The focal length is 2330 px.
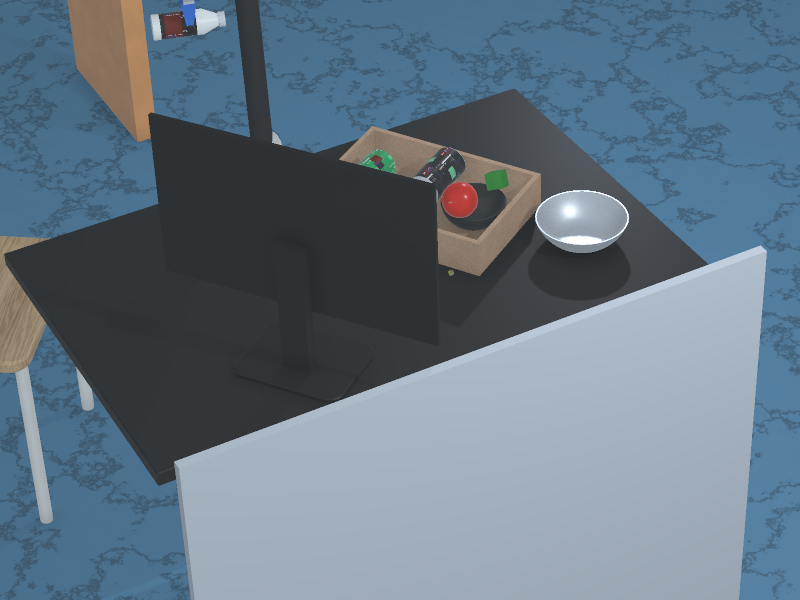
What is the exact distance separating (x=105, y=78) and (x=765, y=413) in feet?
6.912

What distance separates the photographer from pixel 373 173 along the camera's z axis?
388.8 centimetres

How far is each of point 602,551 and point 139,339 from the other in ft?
3.212

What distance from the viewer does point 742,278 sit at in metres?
4.255

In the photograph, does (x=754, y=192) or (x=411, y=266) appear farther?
(x=754, y=192)

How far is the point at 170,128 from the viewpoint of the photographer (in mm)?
4040

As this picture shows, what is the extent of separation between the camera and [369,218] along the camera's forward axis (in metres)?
3.951

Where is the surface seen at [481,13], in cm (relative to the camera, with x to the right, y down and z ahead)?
(23.5, -82.4, 671.3)

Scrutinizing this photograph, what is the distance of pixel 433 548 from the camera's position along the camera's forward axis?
424.1cm

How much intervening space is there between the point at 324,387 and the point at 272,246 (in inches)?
10.80

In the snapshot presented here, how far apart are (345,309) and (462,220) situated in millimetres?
472

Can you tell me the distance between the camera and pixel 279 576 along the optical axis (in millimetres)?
4083

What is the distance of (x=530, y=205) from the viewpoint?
4555mm

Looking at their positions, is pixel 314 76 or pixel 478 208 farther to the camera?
pixel 314 76

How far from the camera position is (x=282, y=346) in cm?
418.9

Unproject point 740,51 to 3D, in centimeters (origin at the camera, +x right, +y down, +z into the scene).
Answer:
(95.0, -69.3, 650.6)

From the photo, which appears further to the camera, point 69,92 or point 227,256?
point 69,92

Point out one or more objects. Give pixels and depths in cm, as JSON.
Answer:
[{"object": "can", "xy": [442, 169], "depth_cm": 454.2}, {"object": "block", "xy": [496, 179], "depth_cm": 453.0}]
